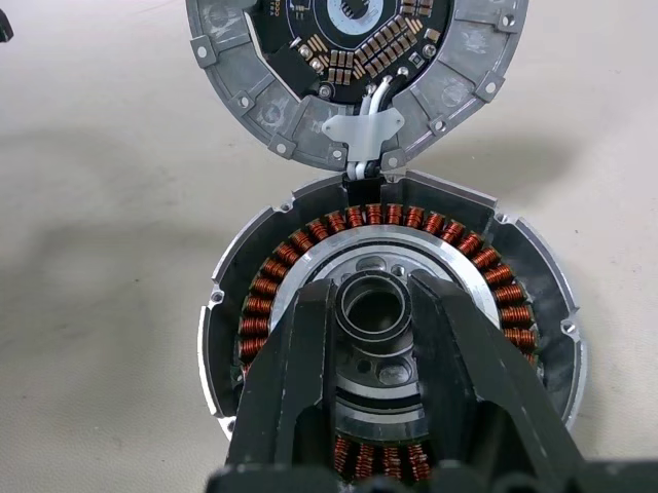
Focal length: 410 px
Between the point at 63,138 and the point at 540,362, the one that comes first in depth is the point at 540,362.
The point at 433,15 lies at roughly 11cm from the camera.
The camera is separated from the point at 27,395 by 13cm.
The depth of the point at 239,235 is 11cm.
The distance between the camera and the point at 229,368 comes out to 11cm.
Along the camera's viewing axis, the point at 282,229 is 12cm out.
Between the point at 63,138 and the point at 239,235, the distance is 14cm.
